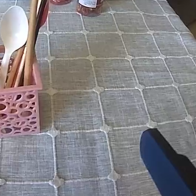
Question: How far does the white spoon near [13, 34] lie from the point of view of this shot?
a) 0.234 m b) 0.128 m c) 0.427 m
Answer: a

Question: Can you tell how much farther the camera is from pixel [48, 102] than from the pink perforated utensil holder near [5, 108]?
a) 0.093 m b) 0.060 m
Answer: a

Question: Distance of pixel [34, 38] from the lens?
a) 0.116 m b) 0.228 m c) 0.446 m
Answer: b

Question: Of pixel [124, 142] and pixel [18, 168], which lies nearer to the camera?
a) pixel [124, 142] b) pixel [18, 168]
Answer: b

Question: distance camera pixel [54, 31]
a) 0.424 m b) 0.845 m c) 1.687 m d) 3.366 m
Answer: a

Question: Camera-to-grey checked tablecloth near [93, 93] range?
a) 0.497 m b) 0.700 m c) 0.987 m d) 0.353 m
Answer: d

